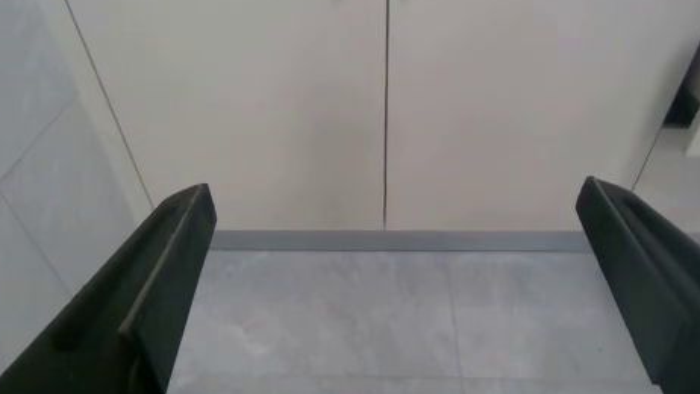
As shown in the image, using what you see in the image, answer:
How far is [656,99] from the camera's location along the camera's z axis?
0.709m

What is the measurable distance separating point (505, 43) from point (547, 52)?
6.1cm

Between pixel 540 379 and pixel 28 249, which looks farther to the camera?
pixel 540 379

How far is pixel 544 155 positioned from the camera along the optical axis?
78.2cm

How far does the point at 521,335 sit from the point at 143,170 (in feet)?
2.348

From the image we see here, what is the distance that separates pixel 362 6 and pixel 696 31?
1.446ft

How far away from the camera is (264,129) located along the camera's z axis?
76.9 cm

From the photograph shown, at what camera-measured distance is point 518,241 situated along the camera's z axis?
99.2 cm

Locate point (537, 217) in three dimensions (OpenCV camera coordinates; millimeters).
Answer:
(338, 37, 876)

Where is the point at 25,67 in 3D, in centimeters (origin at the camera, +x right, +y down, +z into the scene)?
(-40.3, -16.0, 62.0)

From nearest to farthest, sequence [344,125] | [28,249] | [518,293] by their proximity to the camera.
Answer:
[28,249] → [344,125] → [518,293]

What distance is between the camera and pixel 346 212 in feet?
2.901

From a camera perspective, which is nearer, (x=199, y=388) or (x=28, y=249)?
(x=28, y=249)

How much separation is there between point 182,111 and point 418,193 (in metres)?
0.401

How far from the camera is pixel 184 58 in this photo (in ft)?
2.274

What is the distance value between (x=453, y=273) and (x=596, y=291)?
0.274 m

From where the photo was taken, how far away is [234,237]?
1.014 meters

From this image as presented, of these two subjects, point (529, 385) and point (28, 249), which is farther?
point (529, 385)

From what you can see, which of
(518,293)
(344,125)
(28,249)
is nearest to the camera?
(28,249)

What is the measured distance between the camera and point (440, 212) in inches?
34.58

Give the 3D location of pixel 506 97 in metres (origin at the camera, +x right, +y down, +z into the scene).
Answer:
(0.228, -0.144, 0.716)

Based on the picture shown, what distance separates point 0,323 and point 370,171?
1.769 ft

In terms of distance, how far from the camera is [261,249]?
3.394ft
